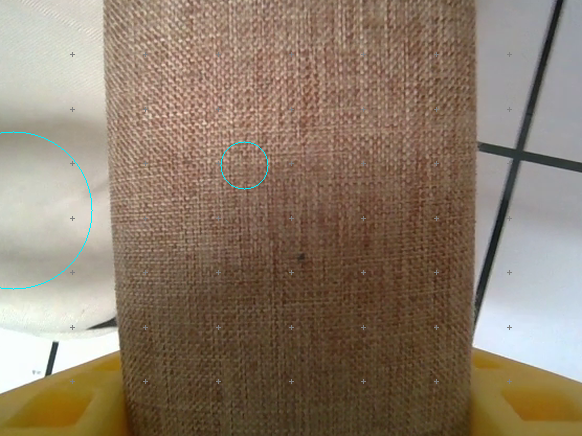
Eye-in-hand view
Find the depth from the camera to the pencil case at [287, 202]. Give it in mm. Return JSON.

{"result_mm": 62}

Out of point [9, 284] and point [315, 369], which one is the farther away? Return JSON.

{"result": "point [9, 284]"}

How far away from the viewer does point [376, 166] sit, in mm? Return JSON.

{"result_mm": 61}

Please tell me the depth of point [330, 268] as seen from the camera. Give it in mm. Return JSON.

{"result_mm": 63}

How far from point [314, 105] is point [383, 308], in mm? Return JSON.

{"result_mm": 32}

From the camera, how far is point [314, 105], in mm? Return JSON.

{"result_mm": 61}

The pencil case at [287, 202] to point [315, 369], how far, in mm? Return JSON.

{"result_mm": 26}

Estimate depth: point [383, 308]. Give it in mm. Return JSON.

{"result_mm": 63}

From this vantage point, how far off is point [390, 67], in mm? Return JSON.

{"result_mm": 61}

